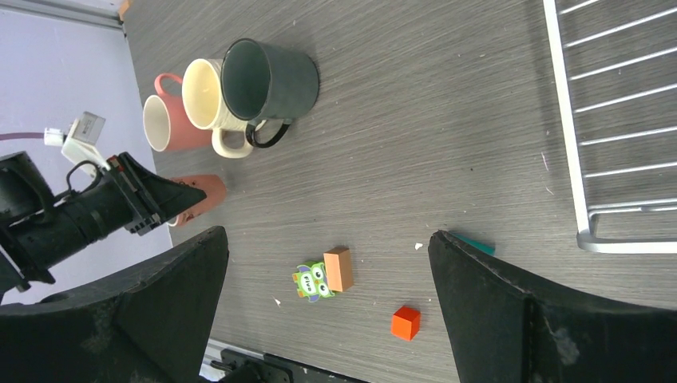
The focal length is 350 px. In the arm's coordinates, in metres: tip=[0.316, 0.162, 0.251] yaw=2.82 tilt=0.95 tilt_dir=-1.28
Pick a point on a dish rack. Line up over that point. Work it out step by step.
Dish rack: at (619, 247)
Spot straight below the gripper: (484, 186)
Offset right in the image ≈ 0.102 m
Offset up in the image ≈ -0.020 m
Image right, in the arm's axes = (cos(yaw), sin(yaw)) = (cos(2.82), sin(2.82)) = (-0.949, 0.316)
Image up, in the arm's axes = (-sin(yaw), cos(yaw)) = (-0.316, -0.949)
Move = offset right × image right + offset up × image up = 0.102 × (-0.949, 0.316) + (-0.020) × (-0.316, -0.949) = (-0.090, 0.051) m
Target = tip + move = (0.316, 0.162) + (-0.090, 0.051) = (0.226, 0.213) m
Distance to move = √((-0.090)² + 0.051²) = 0.103 m
Lined up to begin with (within 0.02 m)? 0.103 ≥ 0.02, so no
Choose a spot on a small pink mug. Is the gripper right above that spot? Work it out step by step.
Small pink mug: at (172, 135)
Spot straight below the gripper: (484, 186)
Offset right in the image ≈ -0.392 m
Offset up in the image ≈ 0.052 m
Image right, in the arm's axes = (cos(yaw), sin(yaw)) = (cos(2.82), sin(2.82)) = (-0.949, 0.316)
Image up, in the arm's axes = (-sin(yaw), cos(yaw)) = (-0.316, -0.949)
Move = offset right × image right + offset up × image up = -0.392 × (-0.949, 0.316) + 0.052 × (-0.316, -0.949) = (0.356, -0.173) m
Target = tip + move = (0.316, 0.162) + (0.356, -0.173) = (0.672, -0.011) m
Distance to move = √(0.356² + (-0.173)²) = 0.396 m
Lined up (within 0.02 m)? 0.396 ≥ 0.02, so no
